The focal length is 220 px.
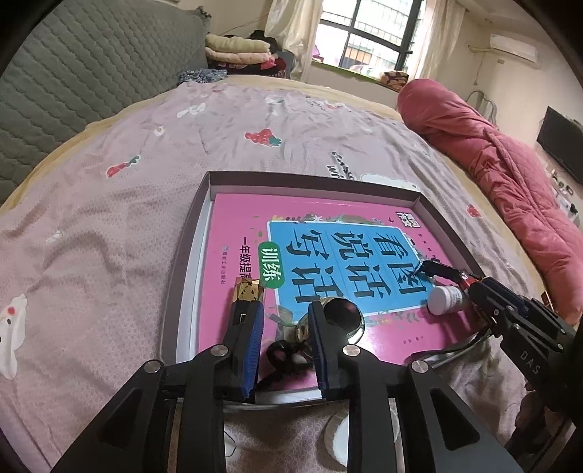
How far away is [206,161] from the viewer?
29.7 centimetres

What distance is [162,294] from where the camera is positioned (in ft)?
0.498

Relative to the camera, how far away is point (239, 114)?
1.501 ft

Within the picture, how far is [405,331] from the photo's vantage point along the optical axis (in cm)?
16.0

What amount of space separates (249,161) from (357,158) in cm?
22.1

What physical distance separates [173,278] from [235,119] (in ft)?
1.409

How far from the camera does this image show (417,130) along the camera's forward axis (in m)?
0.803

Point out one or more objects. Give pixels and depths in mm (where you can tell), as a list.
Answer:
- black clip (282, 355)
- book (241, 226): 218 mm

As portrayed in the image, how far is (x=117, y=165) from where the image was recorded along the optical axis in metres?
0.259

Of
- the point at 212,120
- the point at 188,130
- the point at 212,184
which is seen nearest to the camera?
the point at 212,184

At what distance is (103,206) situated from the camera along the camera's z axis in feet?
0.627

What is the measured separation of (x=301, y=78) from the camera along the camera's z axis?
198.5cm

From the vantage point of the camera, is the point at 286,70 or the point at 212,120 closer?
the point at 212,120

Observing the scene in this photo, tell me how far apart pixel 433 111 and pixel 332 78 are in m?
2.077

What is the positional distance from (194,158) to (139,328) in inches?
10.22

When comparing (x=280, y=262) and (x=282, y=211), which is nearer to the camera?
(x=280, y=262)

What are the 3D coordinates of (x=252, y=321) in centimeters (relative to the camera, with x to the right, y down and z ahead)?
(-1.6, 3.3, 9.8)

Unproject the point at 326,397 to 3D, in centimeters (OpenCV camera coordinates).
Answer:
(1.3, 5.1, 6.5)
